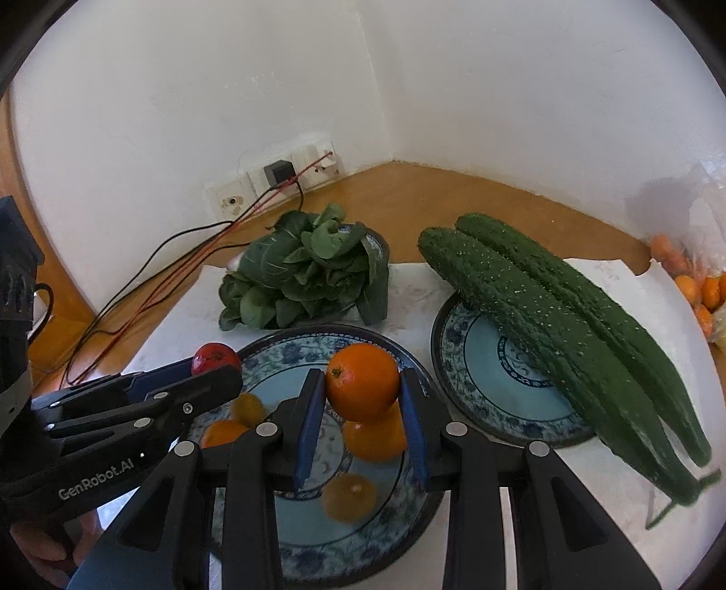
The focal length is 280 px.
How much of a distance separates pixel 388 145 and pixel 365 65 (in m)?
0.208

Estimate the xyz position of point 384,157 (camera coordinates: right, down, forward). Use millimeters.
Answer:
(47, -346, 589)

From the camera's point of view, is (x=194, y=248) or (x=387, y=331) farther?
(x=194, y=248)

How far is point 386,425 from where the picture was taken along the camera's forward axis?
12.3 centimetres

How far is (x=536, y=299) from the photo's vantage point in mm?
132

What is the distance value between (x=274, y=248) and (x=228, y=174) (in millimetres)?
357

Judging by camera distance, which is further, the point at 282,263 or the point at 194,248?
the point at 194,248

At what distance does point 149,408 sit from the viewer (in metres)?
0.079

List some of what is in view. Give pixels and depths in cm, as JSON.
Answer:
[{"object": "apple", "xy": [216, 356], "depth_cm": 13.8}, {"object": "orange", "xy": [362, 381], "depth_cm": 10.6}, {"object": "cucumbers", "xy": [567, 327], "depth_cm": 11.4}, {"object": "greens", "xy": [304, 272], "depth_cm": 20.7}]

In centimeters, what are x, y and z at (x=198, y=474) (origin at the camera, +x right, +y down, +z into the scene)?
(-4.6, 4.7, 5.7)

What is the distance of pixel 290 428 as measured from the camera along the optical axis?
7.9 cm

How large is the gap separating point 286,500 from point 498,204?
16.23 inches

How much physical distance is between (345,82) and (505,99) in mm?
334

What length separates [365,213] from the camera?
39.3 centimetres

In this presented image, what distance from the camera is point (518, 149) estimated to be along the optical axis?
33.4 centimetres

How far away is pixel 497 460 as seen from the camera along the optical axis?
66 millimetres

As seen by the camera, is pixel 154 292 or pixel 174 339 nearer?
pixel 174 339

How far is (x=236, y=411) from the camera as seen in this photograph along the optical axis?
0.508ft
